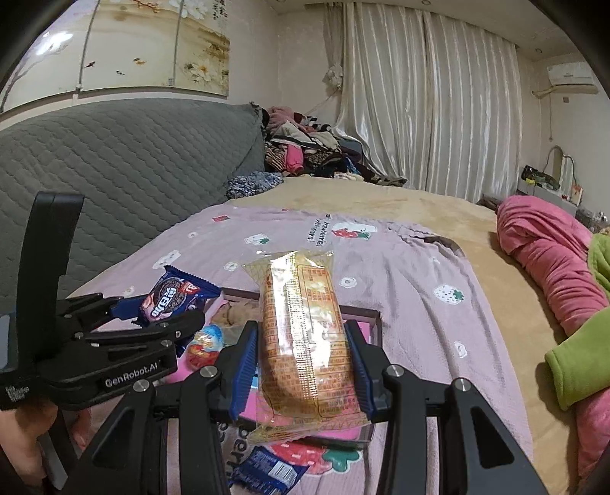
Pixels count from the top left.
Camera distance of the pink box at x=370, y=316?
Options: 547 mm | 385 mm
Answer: 385 mm
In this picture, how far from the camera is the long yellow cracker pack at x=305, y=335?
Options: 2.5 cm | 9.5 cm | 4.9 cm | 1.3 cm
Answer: 9.5 cm
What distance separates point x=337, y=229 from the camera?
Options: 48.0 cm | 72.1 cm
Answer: 72.1 cm
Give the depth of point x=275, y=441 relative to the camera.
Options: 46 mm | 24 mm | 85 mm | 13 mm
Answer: 85 mm
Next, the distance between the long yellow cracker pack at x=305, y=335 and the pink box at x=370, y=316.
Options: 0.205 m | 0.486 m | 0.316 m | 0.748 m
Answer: 0.316 m
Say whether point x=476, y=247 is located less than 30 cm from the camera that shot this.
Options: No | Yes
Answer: No
